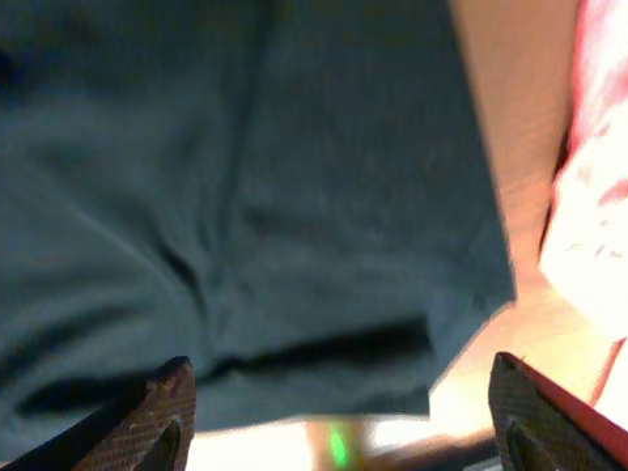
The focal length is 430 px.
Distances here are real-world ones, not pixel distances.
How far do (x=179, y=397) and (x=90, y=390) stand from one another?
0.208 metres

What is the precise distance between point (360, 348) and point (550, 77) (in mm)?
189

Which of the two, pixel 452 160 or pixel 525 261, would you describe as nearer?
pixel 452 160

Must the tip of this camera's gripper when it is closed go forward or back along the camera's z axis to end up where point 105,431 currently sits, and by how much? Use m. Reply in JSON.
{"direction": "back", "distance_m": 0.031}

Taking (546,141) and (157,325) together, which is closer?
(546,141)

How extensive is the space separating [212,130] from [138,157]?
35 mm

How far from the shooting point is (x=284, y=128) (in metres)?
0.191

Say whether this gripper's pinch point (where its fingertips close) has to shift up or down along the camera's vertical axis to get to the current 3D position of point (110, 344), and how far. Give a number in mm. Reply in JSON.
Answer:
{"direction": "down", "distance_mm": 26}

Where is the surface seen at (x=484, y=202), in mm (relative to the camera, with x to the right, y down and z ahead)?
(95, -19, 230)

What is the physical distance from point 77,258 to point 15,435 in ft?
0.463

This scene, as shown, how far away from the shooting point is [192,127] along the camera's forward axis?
0.185 metres

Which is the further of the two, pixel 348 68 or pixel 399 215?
pixel 399 215

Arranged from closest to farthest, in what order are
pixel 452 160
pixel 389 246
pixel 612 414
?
pixel 452 160, pixel 389 246, pixel 612 414

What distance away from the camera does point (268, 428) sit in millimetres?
304

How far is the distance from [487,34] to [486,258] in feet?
0.418

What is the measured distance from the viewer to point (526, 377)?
7.6cm

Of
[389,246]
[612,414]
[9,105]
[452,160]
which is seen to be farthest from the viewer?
[612,414]

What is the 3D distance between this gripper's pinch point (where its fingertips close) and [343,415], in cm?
23.8

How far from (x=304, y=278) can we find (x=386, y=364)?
0.325 feet

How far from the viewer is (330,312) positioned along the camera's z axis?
0.836ft

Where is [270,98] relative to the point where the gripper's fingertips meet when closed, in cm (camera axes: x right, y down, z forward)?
(-2.4, -9.3, 8.9)

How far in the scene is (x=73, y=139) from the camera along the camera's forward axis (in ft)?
0.593

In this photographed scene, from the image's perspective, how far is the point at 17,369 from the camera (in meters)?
0.241

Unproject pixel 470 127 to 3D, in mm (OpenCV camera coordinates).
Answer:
(77, -53, 204)

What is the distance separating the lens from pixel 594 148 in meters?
0.213

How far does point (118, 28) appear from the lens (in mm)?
162

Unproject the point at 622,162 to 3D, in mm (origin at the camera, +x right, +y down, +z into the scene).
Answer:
(169, -40, 220)
